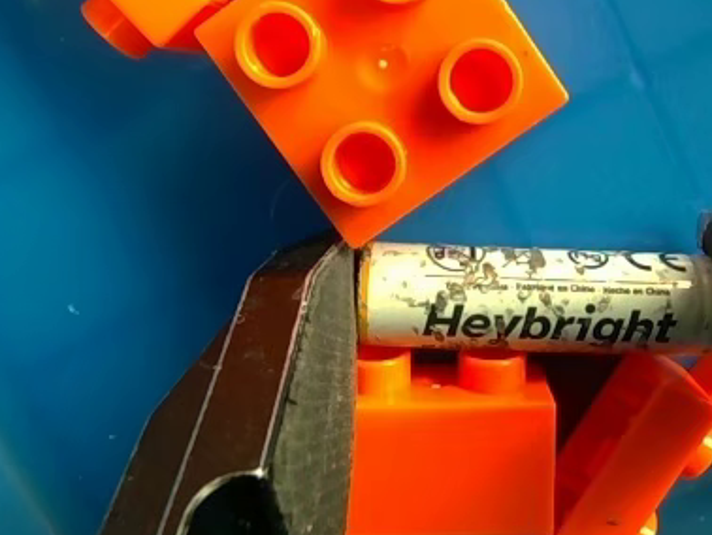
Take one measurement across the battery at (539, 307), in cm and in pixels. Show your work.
True span ≈ 1.3 cm
Opposite edges: (538, 349), (541, 249)
Span in the image = √((541 − 538)² + (349 − 249)²) = 100 px
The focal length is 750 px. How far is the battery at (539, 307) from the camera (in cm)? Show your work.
Depth = focal length × true span / span in the image = 750 × 1.3 / 100 = 9.8 cm
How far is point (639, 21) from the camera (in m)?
0.108
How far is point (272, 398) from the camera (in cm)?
6.5
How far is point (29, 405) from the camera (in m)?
0.105
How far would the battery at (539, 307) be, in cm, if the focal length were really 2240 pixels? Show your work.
Depth = focal length × true span / span in the image = 2240 × 1.3 / 100 = 29.1 cm
